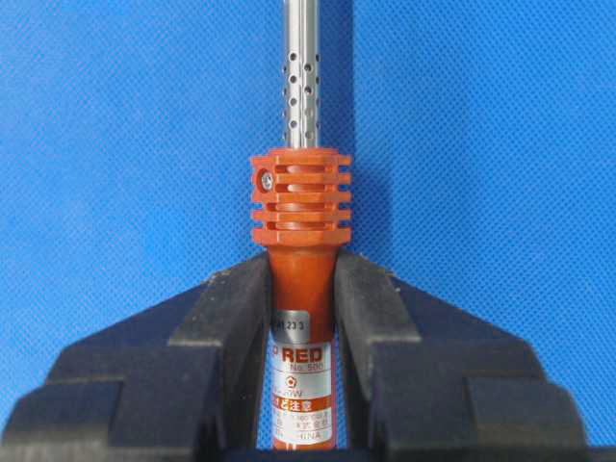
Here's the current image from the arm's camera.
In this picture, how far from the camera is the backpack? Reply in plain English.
I can't spot any backpack.
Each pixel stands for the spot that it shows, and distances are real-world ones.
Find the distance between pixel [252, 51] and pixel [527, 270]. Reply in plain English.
The Euclidean distance from pixel [252, 51] to pixel [527, 270] measures 0.086 m.
